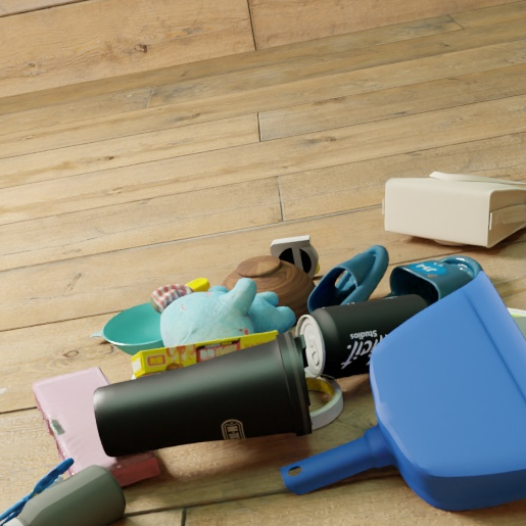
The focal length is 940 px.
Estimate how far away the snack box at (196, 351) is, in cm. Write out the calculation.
Edges: (131, 366), (277, 331)
Physical size ≈ 16.3 cm
Size in pixels = sqrt((277 - 131)^2 + (366 - 331)^2) = 150 px
Depth = focal length * physical size / size in pixels = 940 * 16.3 / 150 = 102.1 cm
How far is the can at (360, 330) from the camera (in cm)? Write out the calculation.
Edges: (295, 327), (428, 305)
Physical size ≈ 15.0 cm
Size in pixels = sqrt((428 - 295)^2 + (327 - 305)^2) = 135 px
Depth = focal length * physical size / size in pixels = 940 * 15.0 / 135 = 104.4 cm
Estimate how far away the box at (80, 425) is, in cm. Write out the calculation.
Edges: (67, 373), (123, 487)
Physical size ≈ 14.2 cm
Size in pixels = sqrt((123 - 67)^2 + (487 - 373)^2) = 127 px
Depth = focal length * physical size / size in pixels = 940 * 14.2 / 127 = 105.1 cm
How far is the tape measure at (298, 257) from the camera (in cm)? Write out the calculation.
Edges: (272, 241), (319, 268)
Physical size ≈ 7.7 cm
Size in pixels = sqrt((319 - 272)^2 + (268 - 241)^2) = 54 px
Depth = focal length * physical size / size in pixels = 940 * 7.7 / 54 = 134.0 cm
